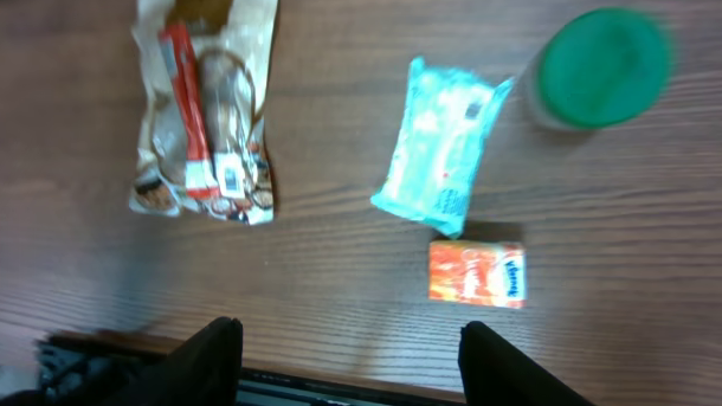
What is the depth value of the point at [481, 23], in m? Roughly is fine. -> Depth: 0.30 meters.
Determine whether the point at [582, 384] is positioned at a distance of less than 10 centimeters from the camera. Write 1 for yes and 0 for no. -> 0
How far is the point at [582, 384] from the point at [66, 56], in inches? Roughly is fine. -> Estimated: 24 inches.
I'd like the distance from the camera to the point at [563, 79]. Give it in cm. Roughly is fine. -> It's 22 centimeters away.
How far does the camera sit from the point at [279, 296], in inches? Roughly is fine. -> 16 inches.
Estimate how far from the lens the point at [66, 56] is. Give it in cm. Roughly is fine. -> Depth: 42 centimeters.
